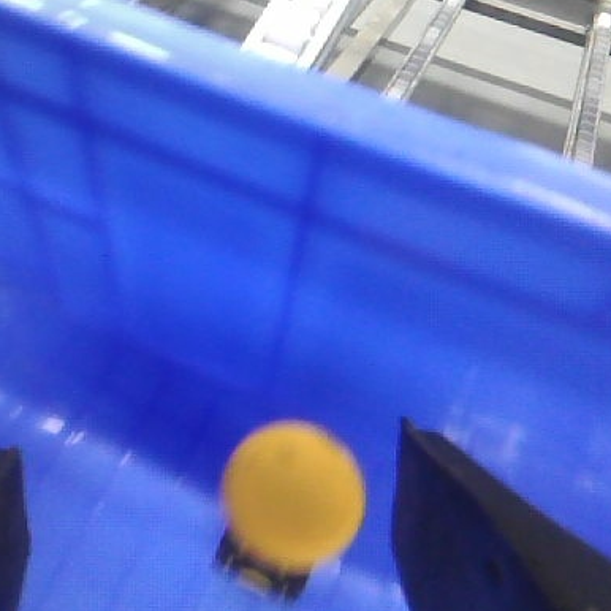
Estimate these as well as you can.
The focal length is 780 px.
Quick one: in the hand's frame, is the blue crate at [7, 208] up or down from the tool line, and how far (cm)? Leave out the unit. Positive means up.
0.2
Checking alignment with the blue crate at [7, 208]: does the arm go left or right?
left
how far ahead along the gripper direction is the blue crate at [7, 208]
Give it in cm. Leave out the unit.
16.0
